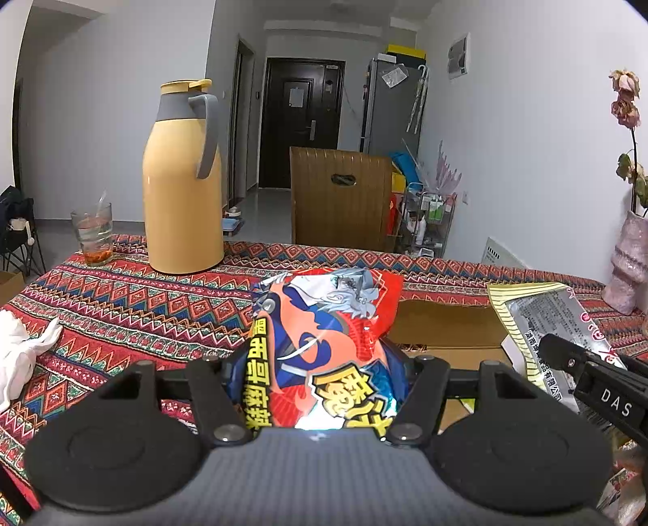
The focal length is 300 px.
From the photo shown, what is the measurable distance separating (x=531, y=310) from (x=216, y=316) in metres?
0.343

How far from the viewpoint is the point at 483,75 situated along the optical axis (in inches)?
52.83

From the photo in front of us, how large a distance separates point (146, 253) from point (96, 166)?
111.24 inches

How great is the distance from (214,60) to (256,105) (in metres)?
1.765

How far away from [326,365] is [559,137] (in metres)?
1.294

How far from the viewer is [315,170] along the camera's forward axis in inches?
40.26

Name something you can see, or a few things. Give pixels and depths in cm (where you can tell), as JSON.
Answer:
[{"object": "white cloth", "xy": [21, 356]}, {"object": "patterned tablecloth", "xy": [121, 308], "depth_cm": 35.5}, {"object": "open cardboard box", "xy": [441, 323], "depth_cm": 32.9}, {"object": "yellow thermos jug", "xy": [183, 182], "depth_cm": 39.9}, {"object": "glass", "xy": [92, 232]}, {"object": "wooden chair", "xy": [340, 194], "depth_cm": 105.6}]

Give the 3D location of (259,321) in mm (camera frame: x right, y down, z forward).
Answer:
(-27, 23, 135)

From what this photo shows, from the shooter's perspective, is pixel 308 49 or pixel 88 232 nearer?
pixel 88 232

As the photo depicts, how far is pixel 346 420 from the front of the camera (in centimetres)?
10.6

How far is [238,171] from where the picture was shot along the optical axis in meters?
3.598

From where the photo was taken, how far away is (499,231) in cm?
132.1

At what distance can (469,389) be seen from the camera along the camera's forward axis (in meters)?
0.090

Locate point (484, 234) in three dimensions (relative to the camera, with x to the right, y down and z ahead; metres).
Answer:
(0.896, -0.193, 1.461)

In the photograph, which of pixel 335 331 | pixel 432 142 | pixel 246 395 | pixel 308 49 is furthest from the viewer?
pixel 308 49

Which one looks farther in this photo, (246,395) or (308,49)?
(308,49)

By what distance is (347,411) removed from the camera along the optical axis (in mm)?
108

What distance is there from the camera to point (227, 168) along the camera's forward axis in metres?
3.174
